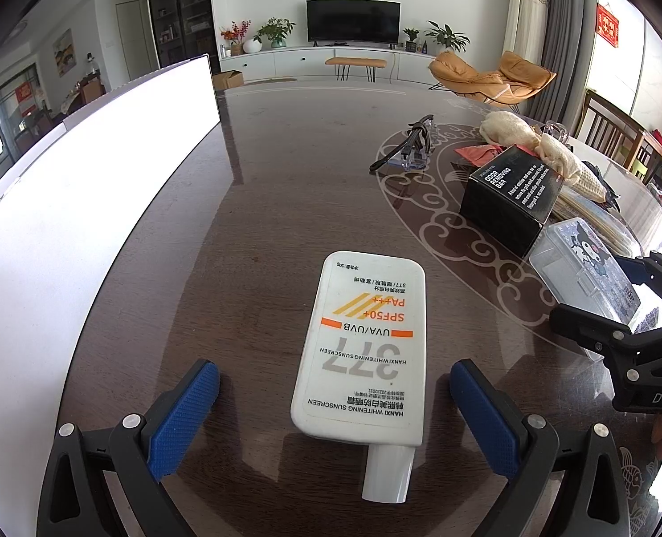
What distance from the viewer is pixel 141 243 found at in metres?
0.156

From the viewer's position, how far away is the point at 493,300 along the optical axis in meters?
0.121

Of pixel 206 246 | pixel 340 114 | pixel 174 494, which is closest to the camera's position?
pixel 174 494

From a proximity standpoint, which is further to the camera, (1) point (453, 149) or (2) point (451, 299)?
(1) point (453, 149)

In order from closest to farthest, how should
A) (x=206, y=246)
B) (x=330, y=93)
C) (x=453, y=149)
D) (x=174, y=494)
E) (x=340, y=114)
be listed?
(x=174, y=494)
(x=206, y=246)
(x=453, y=149)
(x=340, y=114)
(x=330, y=93)

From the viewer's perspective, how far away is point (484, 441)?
2.45 inches

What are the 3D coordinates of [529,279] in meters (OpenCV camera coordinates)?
(0.114, 0.005, 0.128)

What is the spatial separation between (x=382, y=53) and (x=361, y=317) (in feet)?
9.230

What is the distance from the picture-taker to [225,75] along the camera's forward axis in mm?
2035

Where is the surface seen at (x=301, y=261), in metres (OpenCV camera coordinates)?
(-0.015, -0.003, 0.139)

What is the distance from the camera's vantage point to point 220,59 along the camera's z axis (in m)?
2.138

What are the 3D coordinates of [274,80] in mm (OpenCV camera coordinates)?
(-556, -1890, 2239)

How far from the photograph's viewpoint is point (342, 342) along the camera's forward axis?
8.4 cm

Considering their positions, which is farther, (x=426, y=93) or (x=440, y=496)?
(x=426, y=93)

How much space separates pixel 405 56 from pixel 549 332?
2807 mm

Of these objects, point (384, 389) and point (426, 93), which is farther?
point (426, 93)

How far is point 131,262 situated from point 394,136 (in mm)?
243

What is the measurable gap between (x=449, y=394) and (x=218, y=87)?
293.7 centimetres

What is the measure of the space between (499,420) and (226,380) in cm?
10.0

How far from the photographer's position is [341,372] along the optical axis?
7.8 centimetres

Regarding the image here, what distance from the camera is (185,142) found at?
0.233m

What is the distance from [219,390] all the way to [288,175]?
150 mm

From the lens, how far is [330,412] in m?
0.070
